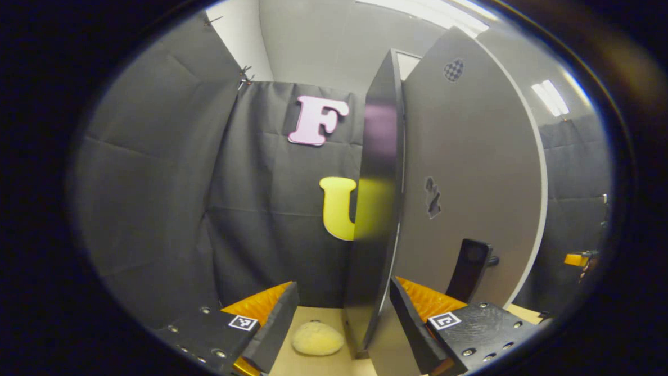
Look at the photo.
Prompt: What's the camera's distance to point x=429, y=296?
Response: 0.092 metres.

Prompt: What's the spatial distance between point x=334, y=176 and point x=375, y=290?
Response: 0.609 metres.

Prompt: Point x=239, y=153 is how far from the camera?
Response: 0.725 metres.

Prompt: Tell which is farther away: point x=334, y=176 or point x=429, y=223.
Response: Point x=334, y=176.

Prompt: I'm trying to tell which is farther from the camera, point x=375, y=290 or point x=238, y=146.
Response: Point x=238, y=146.

